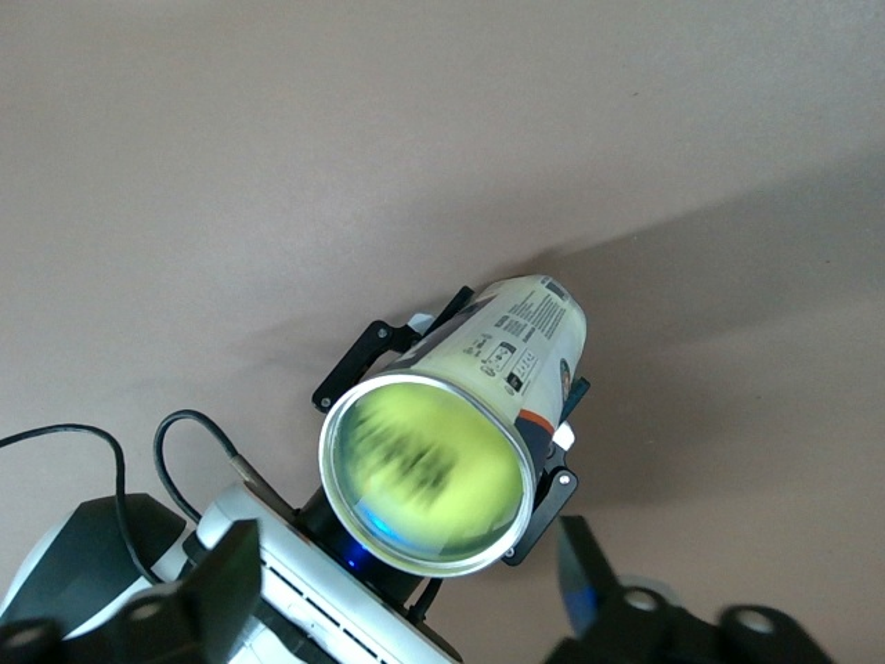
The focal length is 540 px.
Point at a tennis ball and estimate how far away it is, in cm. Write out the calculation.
Pixel: (432, 477)
Edge pixels: (353, 406), (499, 536)
Apparent span = sqrt((499 - 353)**2 + (536 - 406)**2) = 195 px
Physical span ~ 6.3 cm
Distance = focal length * physical span / apparent span = 540 * 6.3 / 195 = 17.4 cm
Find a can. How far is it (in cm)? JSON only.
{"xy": [434, 448], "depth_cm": 18.0}
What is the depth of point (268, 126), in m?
0.370
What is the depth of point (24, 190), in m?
0.468
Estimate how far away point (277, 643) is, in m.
0.203
